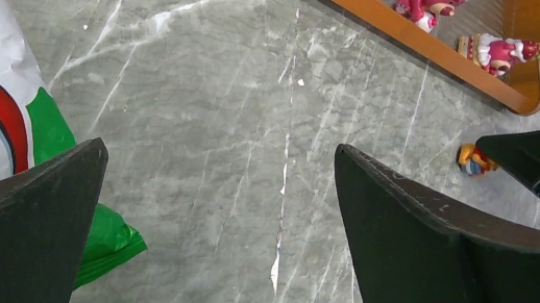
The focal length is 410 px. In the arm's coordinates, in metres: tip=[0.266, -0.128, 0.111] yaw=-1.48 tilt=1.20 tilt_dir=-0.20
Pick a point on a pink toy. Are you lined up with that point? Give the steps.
Pink toy: at (421, 5)
Spot straight below the gripper: (117, 165)
Offset right in the image ≈ 0.270 m
Offset up in the image ≈ 0.161 m
Image right, in the arm's axes = (cos(yaw), sin(yaw)) = (cos(-1.48), sin(-1.48)) = (0.091, -0.996)
Image up, in the arm's axes = (-sin(yaw), cos(yaw)) = (0.996, 0.091)
Move = offset right × image right + offset up × image up = 0.270 × (0.091, -0.996) + 0.161 × (0.996, 0.091) = (0.185, -0.254) m
Target = tip + move = (0.266, -0.128) + (0.185, -0.254) = (0.451, -0.382) m
Distance to move = √(0.185² + (-0.254)²) = 0.314 m
Lined up (within 0.02 m)? 0.314 ≥ 0.02, so no
